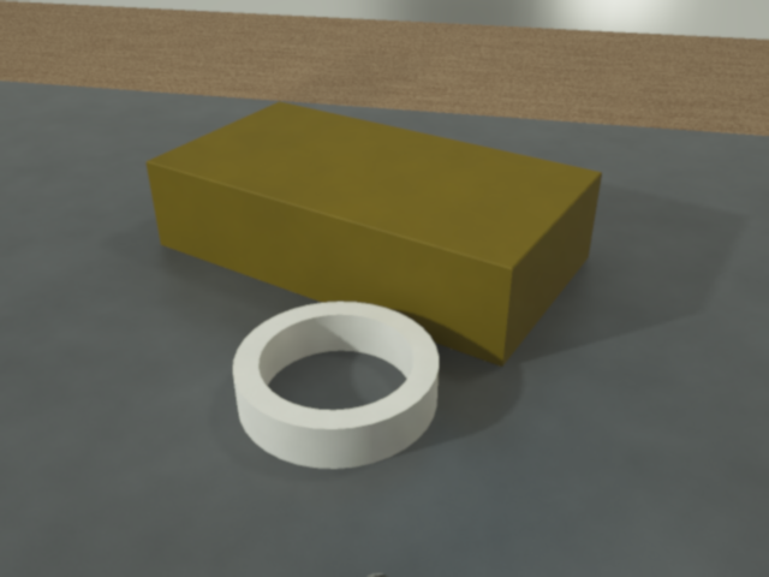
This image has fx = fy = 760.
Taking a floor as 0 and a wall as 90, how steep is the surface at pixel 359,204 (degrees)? 0
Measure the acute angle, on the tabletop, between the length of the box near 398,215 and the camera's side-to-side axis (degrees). 32
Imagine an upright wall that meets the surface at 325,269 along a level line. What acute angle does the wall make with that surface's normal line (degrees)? 90
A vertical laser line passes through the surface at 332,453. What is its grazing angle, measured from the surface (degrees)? 0
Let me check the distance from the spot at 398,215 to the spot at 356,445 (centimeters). 13.8
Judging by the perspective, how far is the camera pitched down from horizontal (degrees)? 33
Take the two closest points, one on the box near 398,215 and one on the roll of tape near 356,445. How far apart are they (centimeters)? 1.4
